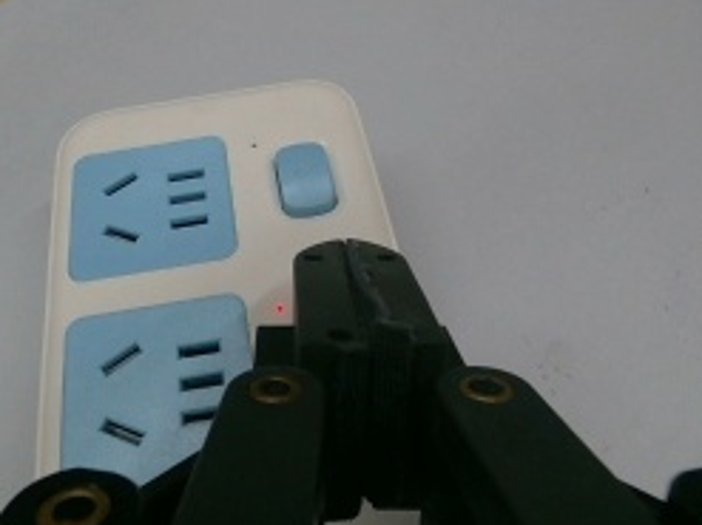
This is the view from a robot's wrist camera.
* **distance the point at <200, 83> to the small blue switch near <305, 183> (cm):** 8.2
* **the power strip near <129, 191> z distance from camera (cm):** 13.0
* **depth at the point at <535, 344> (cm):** 14.2
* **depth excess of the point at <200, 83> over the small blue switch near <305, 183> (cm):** 6.2
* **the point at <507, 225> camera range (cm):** 16.1
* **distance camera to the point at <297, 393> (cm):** 7.1
